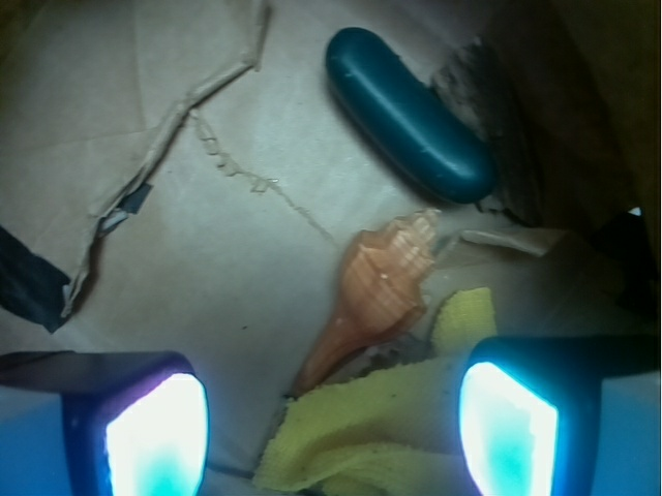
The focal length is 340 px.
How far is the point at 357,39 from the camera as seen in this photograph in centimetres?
11.7

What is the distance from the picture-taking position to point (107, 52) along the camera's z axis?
13.3 centimetres

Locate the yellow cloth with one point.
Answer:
(362, 435)

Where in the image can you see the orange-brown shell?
(382, 292)

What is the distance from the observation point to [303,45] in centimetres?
13.5

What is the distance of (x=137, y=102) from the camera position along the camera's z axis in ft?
0.440

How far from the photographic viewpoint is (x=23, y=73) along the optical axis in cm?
13.1

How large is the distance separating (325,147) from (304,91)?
0.024m

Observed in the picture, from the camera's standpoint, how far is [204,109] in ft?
0.444

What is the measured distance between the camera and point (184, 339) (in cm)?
13.9

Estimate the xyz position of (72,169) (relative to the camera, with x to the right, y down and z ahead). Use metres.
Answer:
(-0.100, -0.034, 0.135)

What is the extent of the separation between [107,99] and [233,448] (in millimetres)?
155

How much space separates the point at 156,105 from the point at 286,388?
0.416ft

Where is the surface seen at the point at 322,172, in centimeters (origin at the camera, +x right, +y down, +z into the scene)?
(0.3, -3.3, 13.9)

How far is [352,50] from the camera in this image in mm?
116
